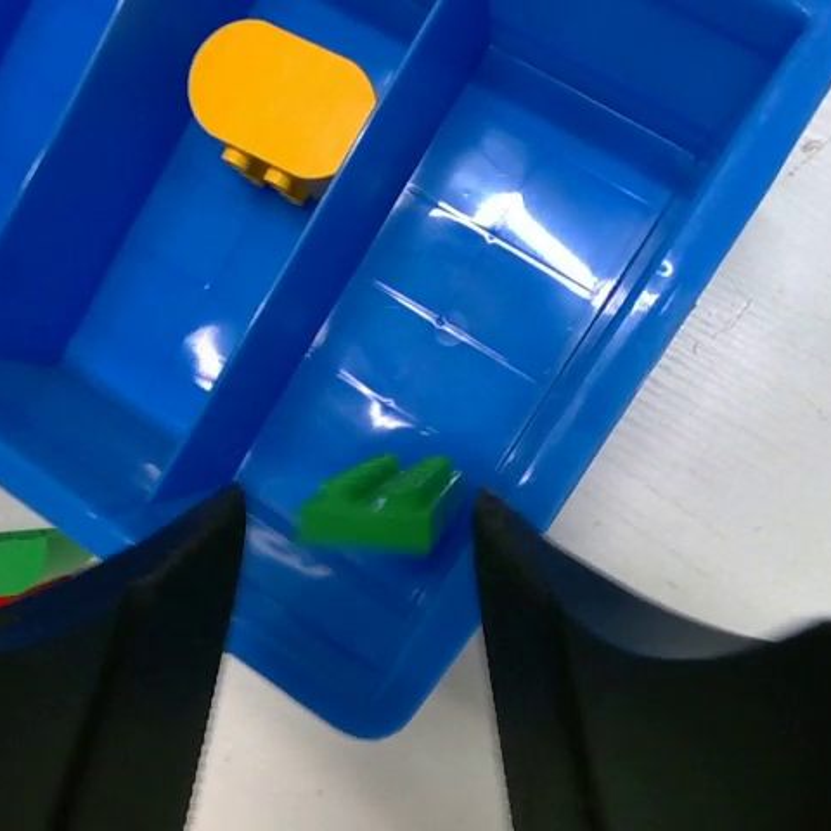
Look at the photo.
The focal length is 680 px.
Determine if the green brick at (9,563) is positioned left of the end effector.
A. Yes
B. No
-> A.
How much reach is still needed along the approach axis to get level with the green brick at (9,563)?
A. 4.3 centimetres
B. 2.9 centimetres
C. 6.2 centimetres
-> B.
